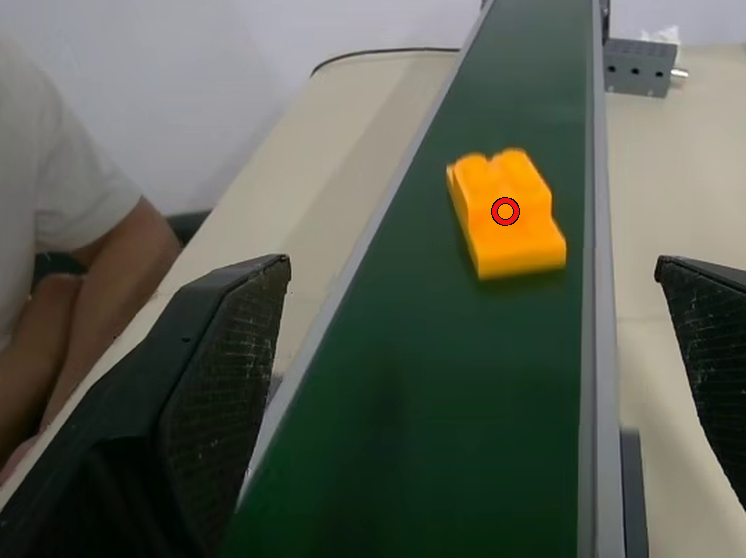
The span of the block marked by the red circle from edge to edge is 1.3 inches.
